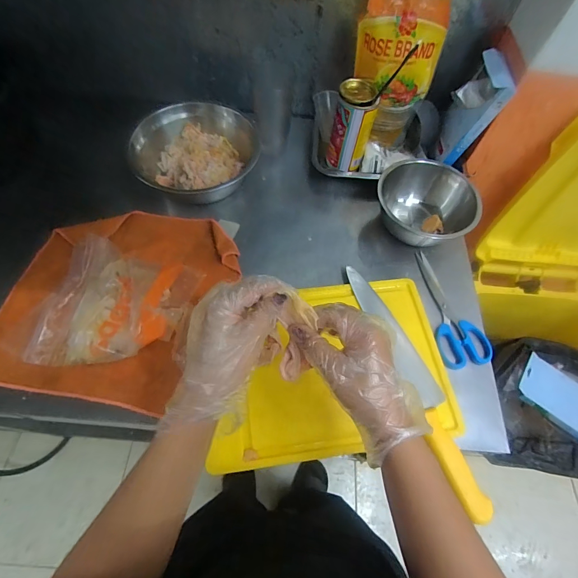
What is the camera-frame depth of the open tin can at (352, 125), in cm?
61.2
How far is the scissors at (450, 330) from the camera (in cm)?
54.9
